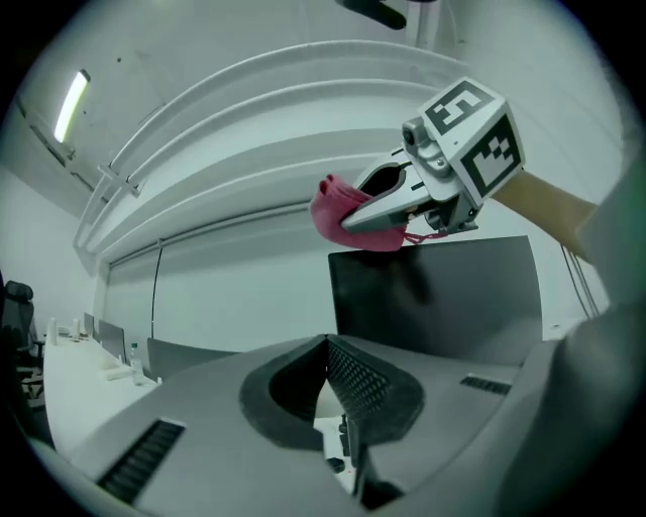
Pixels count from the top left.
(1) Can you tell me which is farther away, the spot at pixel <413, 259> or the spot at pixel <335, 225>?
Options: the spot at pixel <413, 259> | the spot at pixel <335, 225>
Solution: the spot at pixel <413, 259>
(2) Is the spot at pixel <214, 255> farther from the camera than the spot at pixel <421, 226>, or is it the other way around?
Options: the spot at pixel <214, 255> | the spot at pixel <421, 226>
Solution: the spot at pixel <214, 255>
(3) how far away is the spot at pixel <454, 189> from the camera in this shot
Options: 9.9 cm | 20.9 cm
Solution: 9.9 cm
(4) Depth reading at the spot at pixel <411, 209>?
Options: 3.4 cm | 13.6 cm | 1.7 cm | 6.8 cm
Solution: 13.6 cm
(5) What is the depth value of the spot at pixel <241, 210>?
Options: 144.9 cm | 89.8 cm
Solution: 89.8 cm
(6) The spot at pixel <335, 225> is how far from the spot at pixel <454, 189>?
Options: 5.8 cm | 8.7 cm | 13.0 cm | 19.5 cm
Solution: 13.0 cm
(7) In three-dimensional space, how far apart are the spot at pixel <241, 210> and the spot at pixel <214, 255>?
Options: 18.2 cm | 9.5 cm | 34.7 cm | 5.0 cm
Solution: 34.7 cm
